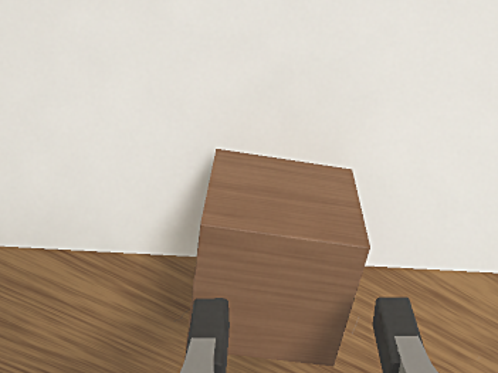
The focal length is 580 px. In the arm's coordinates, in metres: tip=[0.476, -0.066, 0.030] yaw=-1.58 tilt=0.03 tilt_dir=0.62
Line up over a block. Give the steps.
Block: at (281, 254)
Where the gripper would land: (300, 280)
Offset right in the picture ≈ -0.006 m
Offset up in the picture ≈ 0.011 m
Picture right, in the arm's axes = (cos(yaw), sin(yaw)) = (cos(-1.58), sin(-1.58)) = (-0.009, -1.000)
Picture up, in the arm's axes = (-sin(yaw), cos(yaw)) = (1.000, -0.009)
Move = offset right × picture right + offset up × picture up = -0.006 × (-0.009, -1.000) + 0.011 × (1.000, -0.009) = (0.011, 0.006) m
New position = tip + move = (0.476, -0.066) + (0.011, 0.006) = (0.487, -0.060) m
Distance to move = √(0.011² + 0.006²) = 0.013 m
Lined up before moving (within 0.02 m)? 0.013 < 0.02, so yes
